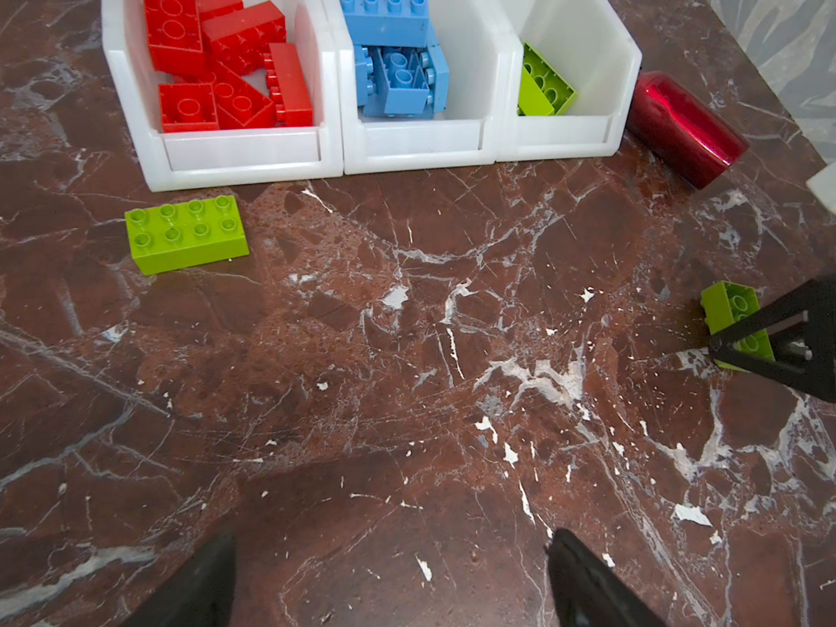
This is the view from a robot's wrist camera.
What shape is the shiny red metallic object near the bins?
It is shaped like a cylinder.
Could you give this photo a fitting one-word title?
Sorting
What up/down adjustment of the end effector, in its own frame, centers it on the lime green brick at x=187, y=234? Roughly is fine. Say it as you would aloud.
up: four centimetres
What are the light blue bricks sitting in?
The middle white bin
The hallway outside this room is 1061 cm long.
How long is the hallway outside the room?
1061 cm
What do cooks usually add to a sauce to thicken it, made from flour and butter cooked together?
A roux
